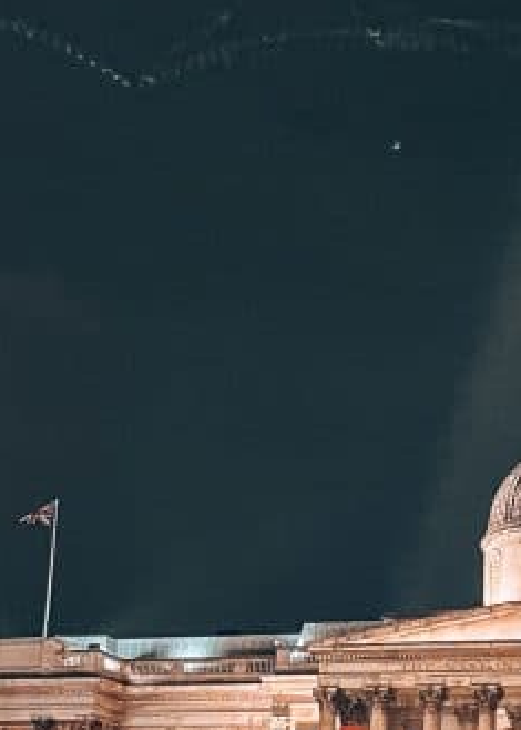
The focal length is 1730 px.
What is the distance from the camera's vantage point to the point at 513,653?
6208cm

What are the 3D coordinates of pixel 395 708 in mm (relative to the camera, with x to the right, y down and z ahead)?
(5106, 12962, 64558)

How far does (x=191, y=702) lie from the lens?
2920 inches

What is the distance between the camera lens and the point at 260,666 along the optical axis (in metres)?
74.5

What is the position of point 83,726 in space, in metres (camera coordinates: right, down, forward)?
(-7.51, 15.29, 72.39)

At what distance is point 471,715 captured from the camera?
62621 millimetres

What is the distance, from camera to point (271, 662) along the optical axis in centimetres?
7447

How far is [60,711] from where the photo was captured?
72.6 meters

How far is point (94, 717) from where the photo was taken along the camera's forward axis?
72165 mm

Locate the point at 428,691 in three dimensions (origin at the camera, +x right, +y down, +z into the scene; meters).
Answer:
(6.20, 11.98, 62.96)

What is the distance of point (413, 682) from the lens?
2494 inches

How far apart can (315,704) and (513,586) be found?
369 inches

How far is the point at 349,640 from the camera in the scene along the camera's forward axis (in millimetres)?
64661
